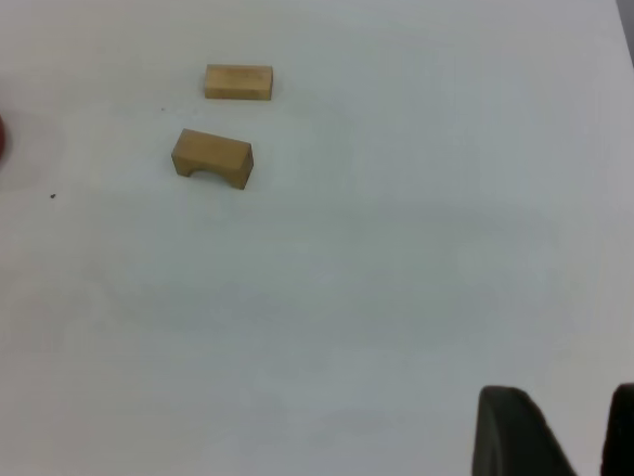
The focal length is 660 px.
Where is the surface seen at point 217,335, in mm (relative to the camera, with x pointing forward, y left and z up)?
(498, 76, -74)

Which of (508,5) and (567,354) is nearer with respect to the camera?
(567,354)

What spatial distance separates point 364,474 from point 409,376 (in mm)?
77

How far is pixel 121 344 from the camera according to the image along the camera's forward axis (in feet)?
1.618

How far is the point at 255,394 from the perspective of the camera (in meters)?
0.476

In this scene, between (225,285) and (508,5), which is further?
(508,5)

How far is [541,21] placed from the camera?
2.210ft

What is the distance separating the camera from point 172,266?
527 mm

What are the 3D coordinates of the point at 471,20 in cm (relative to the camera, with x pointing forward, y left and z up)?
(67.3, -15.5, 21.8)

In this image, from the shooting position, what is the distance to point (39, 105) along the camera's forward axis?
1.996 feet

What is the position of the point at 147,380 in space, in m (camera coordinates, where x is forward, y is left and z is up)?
(0.480, 0.124, -0.104)

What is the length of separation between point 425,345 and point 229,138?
254 mm

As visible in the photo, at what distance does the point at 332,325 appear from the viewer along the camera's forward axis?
0.504m

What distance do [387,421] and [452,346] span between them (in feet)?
0.252

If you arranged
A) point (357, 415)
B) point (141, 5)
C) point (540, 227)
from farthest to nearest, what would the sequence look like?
point (141, 5)
point (540, 227)
point (357, 415)

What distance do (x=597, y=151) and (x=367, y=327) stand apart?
0.269 meters

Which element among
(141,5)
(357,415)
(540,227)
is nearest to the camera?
(357,415)

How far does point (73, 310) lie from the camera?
50.6cm

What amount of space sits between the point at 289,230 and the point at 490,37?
294 mm

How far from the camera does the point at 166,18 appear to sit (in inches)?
26.28

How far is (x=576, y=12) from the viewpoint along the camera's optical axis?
681 mm

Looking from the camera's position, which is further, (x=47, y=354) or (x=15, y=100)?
(x=15, y=100)

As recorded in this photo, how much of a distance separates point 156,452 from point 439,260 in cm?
26.0
